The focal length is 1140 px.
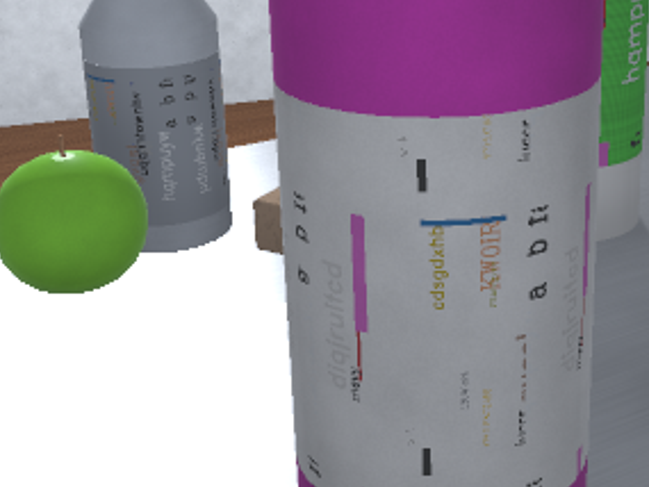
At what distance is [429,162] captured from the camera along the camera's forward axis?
27.0 cm

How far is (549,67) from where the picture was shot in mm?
268

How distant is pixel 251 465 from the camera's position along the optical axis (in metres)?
0.414

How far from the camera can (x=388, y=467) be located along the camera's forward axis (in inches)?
12.10

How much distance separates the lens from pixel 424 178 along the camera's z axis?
0.272 m

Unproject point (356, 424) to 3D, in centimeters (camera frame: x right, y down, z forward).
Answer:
(0.9, 4.8, 30.7)

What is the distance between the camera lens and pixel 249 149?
0.736 m

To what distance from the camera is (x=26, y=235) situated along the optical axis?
51.5 centimetres

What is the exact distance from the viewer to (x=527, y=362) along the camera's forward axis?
0.971 ft

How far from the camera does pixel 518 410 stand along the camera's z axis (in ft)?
0.985
